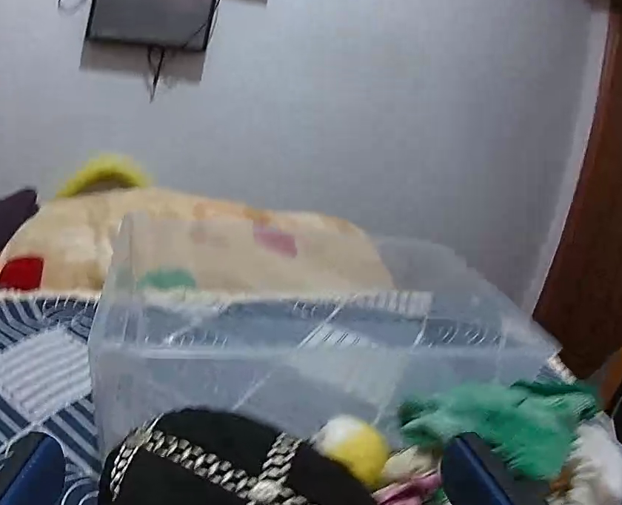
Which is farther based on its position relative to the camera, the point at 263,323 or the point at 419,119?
the point at 419,119

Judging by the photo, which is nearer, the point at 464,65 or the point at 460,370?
the point at 460,370

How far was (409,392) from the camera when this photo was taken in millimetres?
211

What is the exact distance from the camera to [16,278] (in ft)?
1.783

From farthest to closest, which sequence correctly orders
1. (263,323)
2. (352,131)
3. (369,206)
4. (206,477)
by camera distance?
(369,206) > (352,131) > (263,323) > (206,477)

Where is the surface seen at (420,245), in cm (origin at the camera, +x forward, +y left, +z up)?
(37.0, -9.0, 0.7)

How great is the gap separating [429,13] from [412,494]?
1.835 metres

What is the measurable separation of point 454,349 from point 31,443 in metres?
0.184

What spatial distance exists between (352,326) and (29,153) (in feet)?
4.606

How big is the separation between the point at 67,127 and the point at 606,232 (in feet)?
7.587

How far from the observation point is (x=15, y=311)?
0.938 feet

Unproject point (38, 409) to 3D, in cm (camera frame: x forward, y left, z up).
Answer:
(20.7, 14.9, -8.4)

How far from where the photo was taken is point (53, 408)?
0.211 meters

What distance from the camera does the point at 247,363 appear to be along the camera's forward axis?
6.76 inches

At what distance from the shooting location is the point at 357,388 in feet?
0.650

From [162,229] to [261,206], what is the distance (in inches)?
54.03

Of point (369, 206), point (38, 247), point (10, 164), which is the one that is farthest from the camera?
point (369, 206)

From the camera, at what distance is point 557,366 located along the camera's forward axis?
0.370 meters

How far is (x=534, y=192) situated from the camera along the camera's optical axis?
209.0 centimetres

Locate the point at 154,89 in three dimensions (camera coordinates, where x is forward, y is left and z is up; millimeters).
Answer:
(1382, 500, 555)

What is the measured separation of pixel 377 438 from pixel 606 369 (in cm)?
189.8

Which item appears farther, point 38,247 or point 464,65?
point 464,65

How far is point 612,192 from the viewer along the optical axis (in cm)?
185.6
